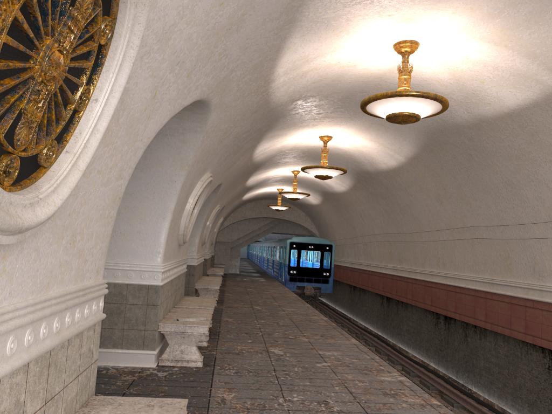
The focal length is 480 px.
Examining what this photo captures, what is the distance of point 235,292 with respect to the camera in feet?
51.2

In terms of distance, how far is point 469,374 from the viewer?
9435mm

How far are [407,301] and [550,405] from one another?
565 cm

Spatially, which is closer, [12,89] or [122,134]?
[12,89]

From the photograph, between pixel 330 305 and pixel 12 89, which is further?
pixel 330 305

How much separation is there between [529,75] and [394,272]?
8.94 m

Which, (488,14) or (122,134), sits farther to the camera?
(488,14)

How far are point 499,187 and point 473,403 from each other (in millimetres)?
3556

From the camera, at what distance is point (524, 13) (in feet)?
15.2

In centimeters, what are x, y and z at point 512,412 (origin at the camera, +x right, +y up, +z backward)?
(394, -343, -798)

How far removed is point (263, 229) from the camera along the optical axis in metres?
26.2

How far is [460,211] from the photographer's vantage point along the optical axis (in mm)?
9430

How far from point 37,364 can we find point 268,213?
22.6 meters

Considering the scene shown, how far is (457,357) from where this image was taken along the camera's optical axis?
32.7ft

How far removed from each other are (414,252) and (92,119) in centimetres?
1123

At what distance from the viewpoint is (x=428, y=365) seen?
11.2 m

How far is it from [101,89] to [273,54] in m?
3.00

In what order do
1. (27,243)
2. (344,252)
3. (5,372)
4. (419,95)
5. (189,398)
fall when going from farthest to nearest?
(344,252)
(419,95)
(189,398)
(27,243)
(5,372)

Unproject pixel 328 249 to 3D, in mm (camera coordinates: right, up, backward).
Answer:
(2313, -1886, -21039)

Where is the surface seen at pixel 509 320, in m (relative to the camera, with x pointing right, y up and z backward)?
(3.95, -1.92, -8.07)

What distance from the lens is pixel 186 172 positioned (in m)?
5.69

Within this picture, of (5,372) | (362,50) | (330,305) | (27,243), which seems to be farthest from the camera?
(330,305)

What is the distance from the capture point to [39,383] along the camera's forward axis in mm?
2156
